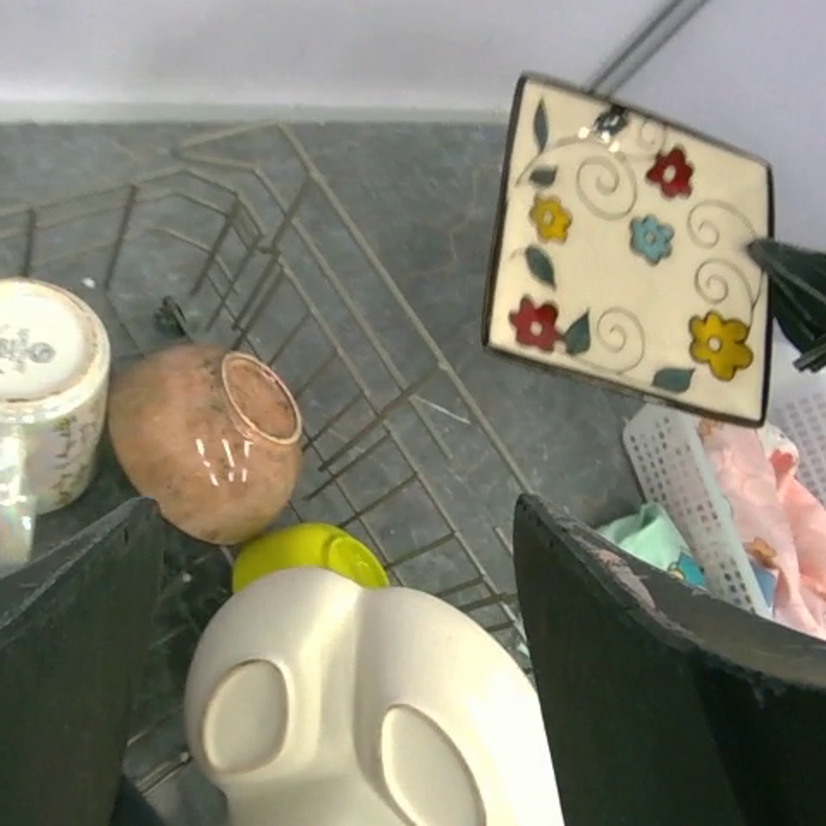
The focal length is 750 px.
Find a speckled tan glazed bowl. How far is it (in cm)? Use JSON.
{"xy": [202, 405], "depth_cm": 41.4}
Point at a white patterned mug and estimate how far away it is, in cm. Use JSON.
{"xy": [14, 339], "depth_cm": 36.4}
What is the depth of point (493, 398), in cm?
69.8
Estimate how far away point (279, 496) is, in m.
0.45
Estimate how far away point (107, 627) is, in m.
0.11
